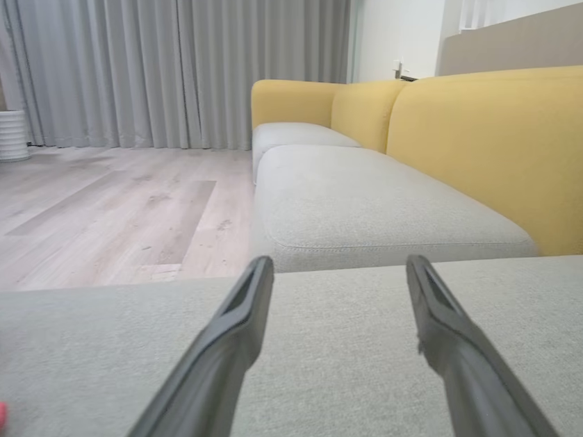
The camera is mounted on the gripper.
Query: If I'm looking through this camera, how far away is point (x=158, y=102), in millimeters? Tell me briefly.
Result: Along the camera's viewing axis, point (x=158, y=102) is 3434 mm out.
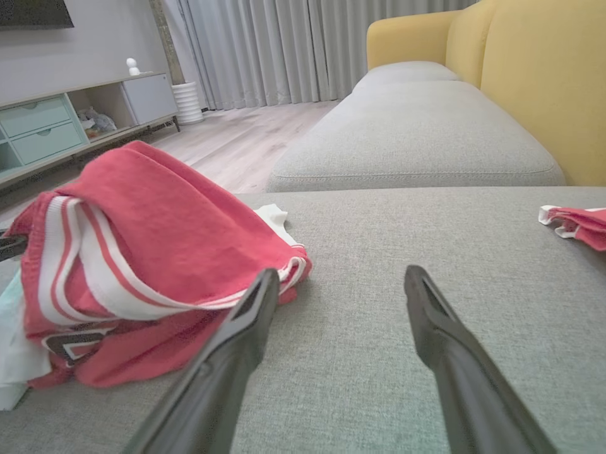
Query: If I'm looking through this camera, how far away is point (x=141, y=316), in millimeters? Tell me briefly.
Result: Along the camera's viewing axis, point (x=141, y=316) is 169 mm out.
